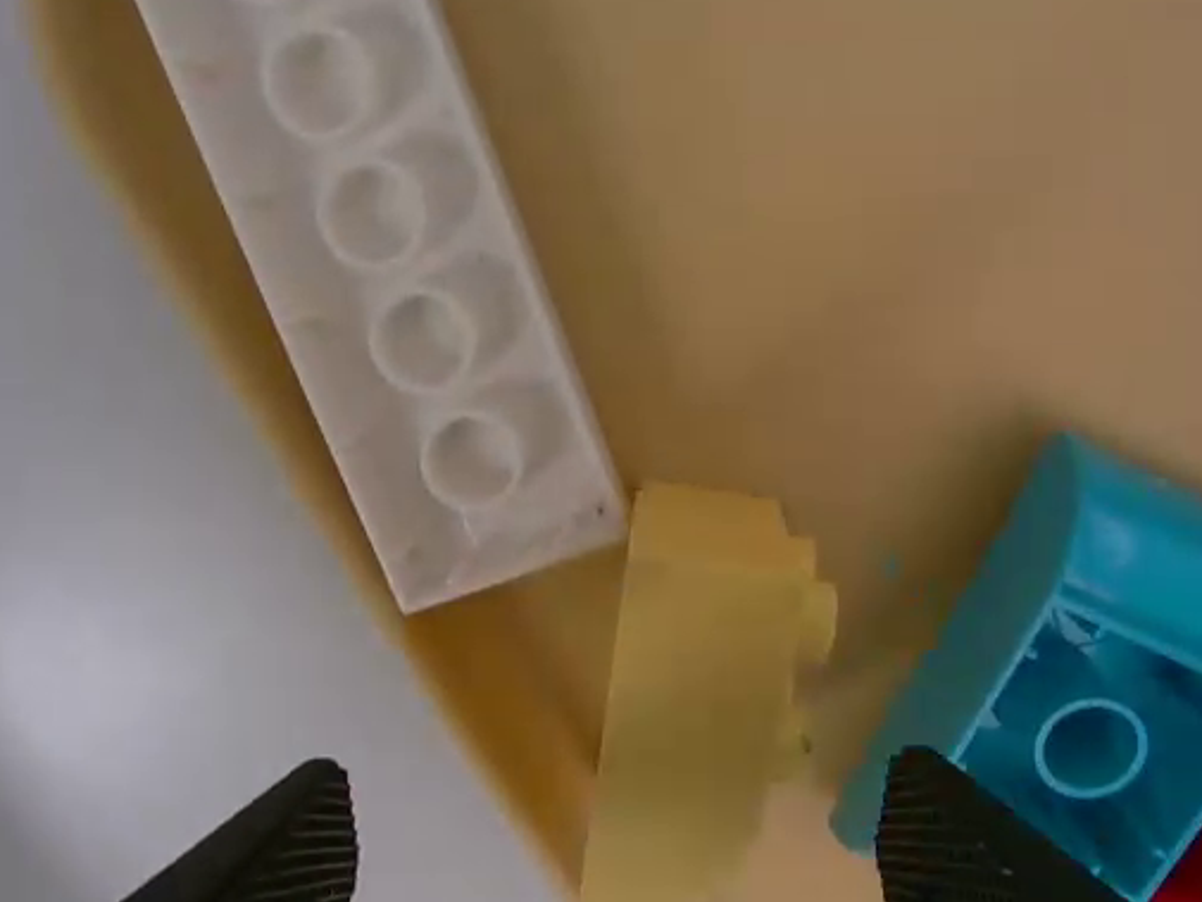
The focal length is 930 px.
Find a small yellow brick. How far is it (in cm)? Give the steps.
Position in the image: (693, 700)
Edge pixels: (604, 705), (798, 732)
Apparent size = sqrt((798 - 604)^2 + (732 - 705)^2) = 196 px
Real size: about 2.3 cm
Depth = focal length * real size / apparent size = 930 * 2.3 / 196 = 10.9 cm
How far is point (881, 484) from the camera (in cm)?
12.9
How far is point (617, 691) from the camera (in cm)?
10.8
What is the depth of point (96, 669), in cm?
14.3
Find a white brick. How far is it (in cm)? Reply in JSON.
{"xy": [362, 208], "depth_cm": 11.5}
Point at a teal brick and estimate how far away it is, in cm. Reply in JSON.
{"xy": [1096, 674], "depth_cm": 11.2}
